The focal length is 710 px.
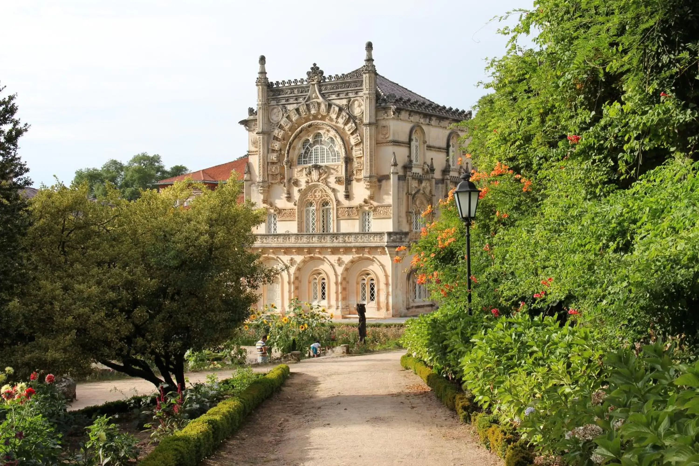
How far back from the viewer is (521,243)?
38.3 feet

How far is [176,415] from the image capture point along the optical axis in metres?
11.4

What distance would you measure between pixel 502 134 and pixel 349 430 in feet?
26.9

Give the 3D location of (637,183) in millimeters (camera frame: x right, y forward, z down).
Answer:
(3943, 9766, -672)

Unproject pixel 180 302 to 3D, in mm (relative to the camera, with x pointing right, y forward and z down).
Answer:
(-3344, 14086, 1374)

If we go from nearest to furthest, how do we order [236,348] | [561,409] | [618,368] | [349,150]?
1. [618,368]
2. [561,409]
3. [236,348]
4. [349,150]

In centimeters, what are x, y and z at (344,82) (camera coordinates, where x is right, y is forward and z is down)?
(-30, 4075, -858)

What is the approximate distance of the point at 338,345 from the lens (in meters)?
29.7

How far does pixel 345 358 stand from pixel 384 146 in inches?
702

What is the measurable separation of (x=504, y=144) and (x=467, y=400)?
6960mm

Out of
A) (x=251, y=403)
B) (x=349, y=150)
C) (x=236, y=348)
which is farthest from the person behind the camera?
(x=349, y=150)

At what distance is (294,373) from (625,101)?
483 inches

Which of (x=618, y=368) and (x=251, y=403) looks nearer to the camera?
(x=618, y=368)

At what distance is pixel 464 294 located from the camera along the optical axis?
614 inches

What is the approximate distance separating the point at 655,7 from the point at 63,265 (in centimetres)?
1089

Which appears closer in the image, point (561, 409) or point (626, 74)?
point (561, 409)

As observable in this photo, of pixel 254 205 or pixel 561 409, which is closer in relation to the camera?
pixel 561 409

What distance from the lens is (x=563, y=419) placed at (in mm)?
6988

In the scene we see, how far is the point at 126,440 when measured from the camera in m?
9.10

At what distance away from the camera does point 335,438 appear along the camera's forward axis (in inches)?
415

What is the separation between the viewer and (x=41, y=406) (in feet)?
33.6

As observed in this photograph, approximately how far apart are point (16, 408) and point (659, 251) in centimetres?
755

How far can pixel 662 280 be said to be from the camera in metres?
7.40
